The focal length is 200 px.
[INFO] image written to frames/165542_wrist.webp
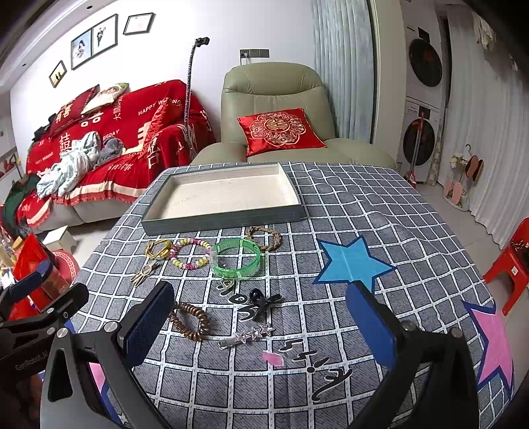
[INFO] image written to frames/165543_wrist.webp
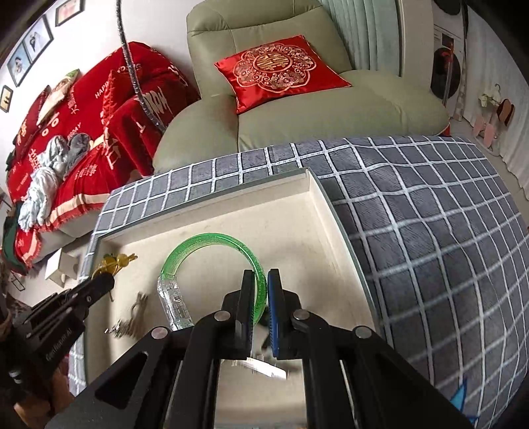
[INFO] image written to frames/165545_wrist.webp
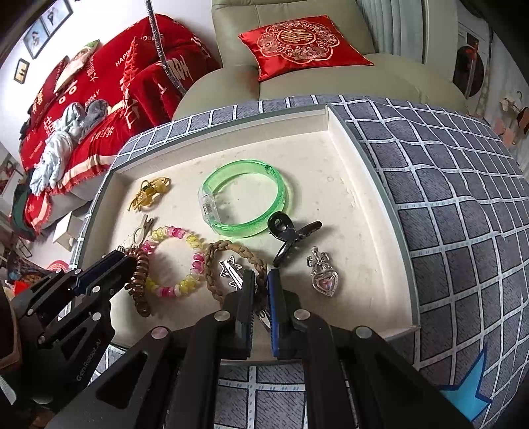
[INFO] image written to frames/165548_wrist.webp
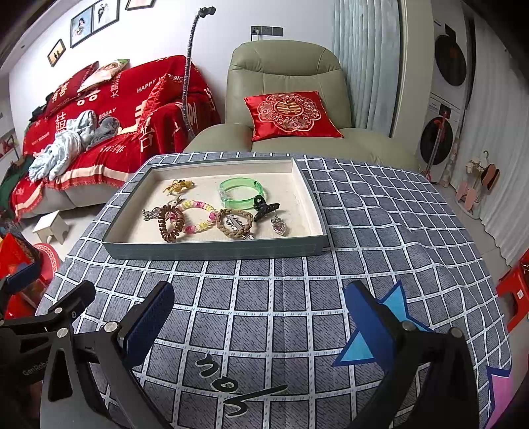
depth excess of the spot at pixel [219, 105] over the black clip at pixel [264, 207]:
113.0 centimeters
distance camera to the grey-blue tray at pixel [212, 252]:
22.5 centimeters
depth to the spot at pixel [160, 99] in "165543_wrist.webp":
75.9 centimeters
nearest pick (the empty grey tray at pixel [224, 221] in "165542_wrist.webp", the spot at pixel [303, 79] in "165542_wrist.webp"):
the empty grey tray at pixel [224, 221] in "165542_wrist.webp"
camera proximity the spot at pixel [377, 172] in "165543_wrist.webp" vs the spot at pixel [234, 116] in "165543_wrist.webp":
the spot at pixel [377, 172] in "165543_wrist.webp"
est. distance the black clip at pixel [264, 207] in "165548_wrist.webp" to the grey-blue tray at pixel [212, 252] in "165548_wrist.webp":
9.9 centimeters
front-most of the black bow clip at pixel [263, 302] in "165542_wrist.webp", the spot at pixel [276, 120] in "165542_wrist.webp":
the black bow clip at pixel [263, 302] in "165542_wrist.webp"
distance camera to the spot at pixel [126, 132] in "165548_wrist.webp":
107.1 centimeters
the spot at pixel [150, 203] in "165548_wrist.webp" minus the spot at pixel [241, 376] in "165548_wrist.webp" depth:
17.9 centimeters
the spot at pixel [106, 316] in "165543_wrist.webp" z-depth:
18.3 centimeters
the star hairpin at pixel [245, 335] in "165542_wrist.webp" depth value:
19.6 centimeters
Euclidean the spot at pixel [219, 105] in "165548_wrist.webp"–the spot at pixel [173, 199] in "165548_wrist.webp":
144.5 centimeters
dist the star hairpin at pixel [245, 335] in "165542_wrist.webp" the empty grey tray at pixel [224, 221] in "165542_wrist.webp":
19.6 centimeters
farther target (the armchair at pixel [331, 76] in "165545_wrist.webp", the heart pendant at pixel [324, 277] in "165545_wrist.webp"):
the armchair
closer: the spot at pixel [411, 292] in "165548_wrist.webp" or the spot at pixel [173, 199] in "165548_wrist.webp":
the spot at pixel [411, 292] in "165548_wrist.webp"
